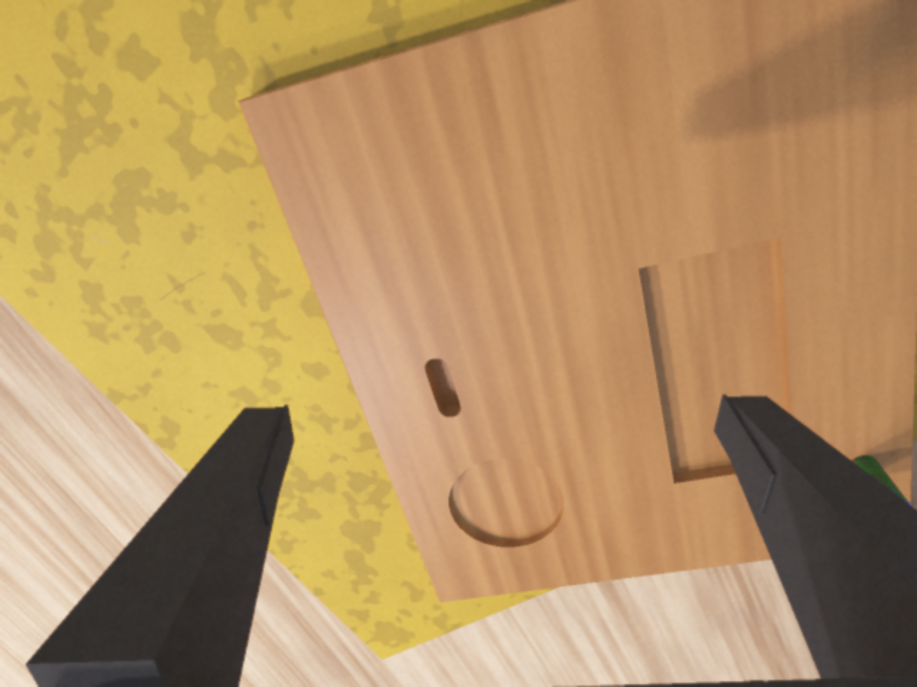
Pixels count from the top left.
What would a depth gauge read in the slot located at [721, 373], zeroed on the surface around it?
Approx. 0.005 meters.
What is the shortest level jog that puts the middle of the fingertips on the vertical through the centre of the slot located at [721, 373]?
Approx. 0.069 meters.
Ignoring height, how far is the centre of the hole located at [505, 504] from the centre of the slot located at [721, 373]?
Approx. 0.081 meters.
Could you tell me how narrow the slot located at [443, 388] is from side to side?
Approx. 0.007 meters.
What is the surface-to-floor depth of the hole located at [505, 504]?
Approx. 0.003 meters.
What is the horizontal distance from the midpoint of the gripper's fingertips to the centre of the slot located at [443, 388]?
Approx. 0.045 meters.
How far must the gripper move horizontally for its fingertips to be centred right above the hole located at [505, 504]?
Approx. 0.085 meters.
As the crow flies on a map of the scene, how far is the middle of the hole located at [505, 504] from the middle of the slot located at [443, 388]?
Approx. 0.049 meters.
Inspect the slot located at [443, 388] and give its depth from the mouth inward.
Approx. 0.008 meters.
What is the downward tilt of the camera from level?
Approx. 62°.
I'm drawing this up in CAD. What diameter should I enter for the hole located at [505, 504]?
Approx. 0.039 meters.
